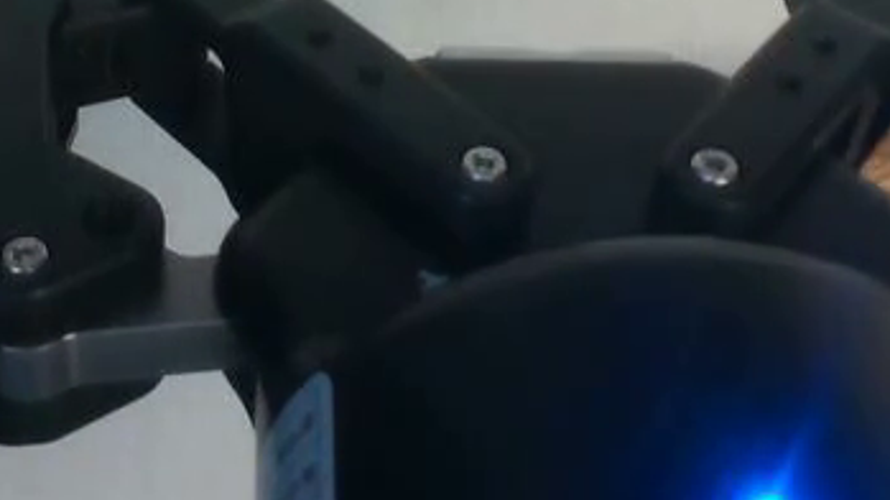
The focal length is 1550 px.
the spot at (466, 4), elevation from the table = 0.000 meters.
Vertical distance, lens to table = 0.360 meters.
